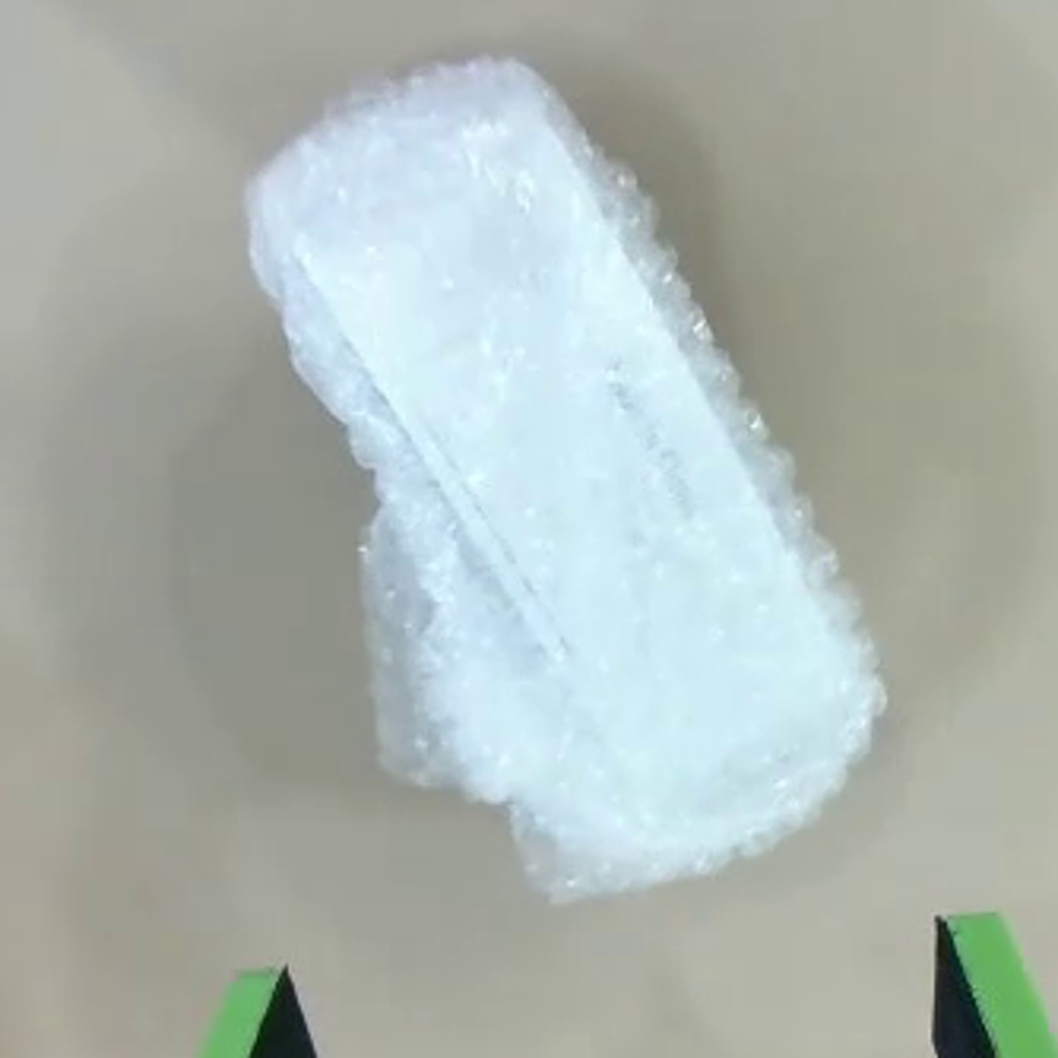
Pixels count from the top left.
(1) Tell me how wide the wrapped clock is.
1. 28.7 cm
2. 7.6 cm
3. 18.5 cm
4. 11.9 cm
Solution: 2
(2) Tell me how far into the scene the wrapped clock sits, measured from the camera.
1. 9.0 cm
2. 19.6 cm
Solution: 2
